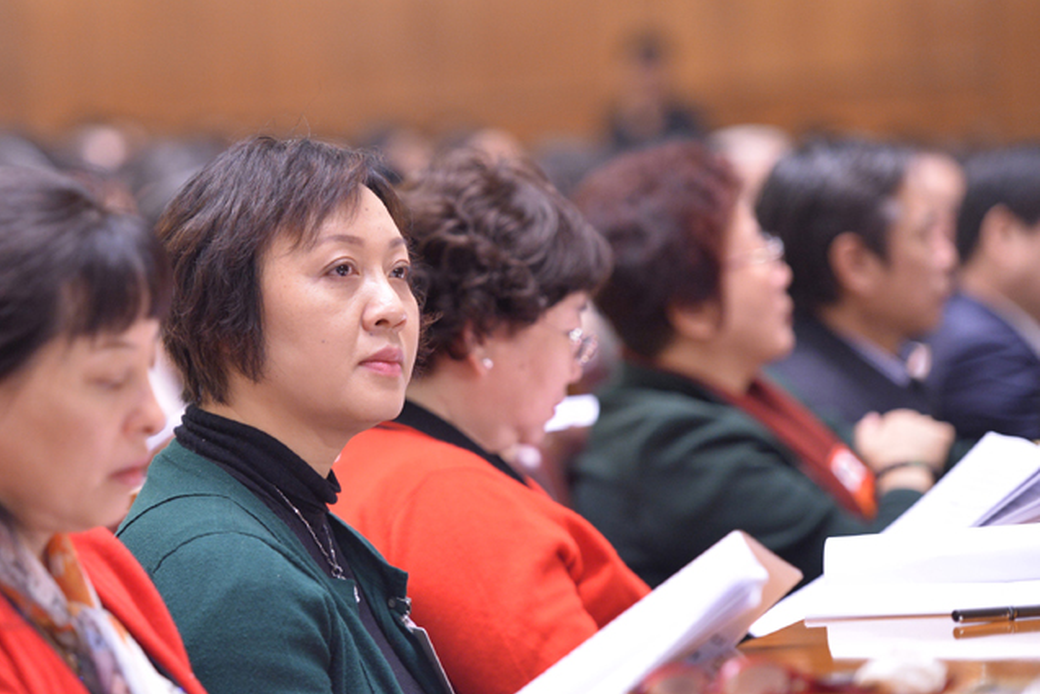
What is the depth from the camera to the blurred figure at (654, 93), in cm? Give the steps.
Edges: (650, 30), (650, 145)
Physical size across the line of sight ≈ 27.5 cm
Size in the image = 145 − 30 = 115 px
Focal length ≈ 4480 px
Distance = focal length × physical size / size in the image = 4480 × 27.5 / 115 = 1071.3 cm
